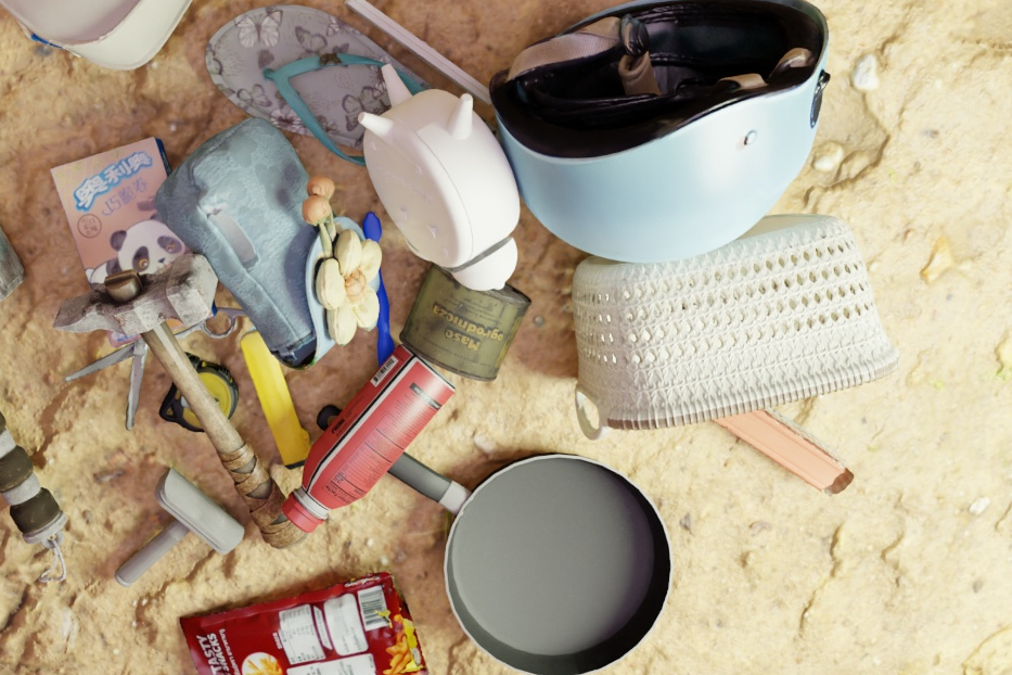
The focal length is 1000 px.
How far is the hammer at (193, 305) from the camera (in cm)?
81.6
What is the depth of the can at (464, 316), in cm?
82.8
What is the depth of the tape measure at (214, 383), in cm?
85.4
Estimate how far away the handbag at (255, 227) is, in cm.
77.6
